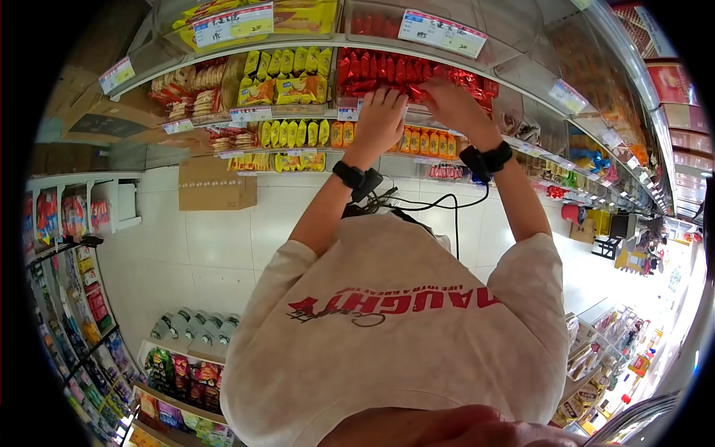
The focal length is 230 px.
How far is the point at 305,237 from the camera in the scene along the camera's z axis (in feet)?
1.28

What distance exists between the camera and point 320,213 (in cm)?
38.8

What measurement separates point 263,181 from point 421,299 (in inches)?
55.28

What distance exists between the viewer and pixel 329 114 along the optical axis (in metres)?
0.53

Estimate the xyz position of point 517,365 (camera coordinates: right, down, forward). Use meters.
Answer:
(0.147, 0.139, 0.169)

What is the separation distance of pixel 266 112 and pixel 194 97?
245 millimetres

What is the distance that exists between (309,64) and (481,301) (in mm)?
609

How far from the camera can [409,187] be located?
1.57m

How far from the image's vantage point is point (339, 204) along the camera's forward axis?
405mm

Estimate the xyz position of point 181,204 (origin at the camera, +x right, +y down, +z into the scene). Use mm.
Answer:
(-1211, -153, 1055)

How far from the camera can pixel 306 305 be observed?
28.8cm

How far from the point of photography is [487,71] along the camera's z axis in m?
0.29

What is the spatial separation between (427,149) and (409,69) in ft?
1.29

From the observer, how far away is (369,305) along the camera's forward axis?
0.28 meters

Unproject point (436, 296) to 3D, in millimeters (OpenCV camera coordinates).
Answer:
(81, 87, 278)

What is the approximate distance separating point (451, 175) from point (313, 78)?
926mm

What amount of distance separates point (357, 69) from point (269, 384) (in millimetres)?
556

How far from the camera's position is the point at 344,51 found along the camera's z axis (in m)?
0.40
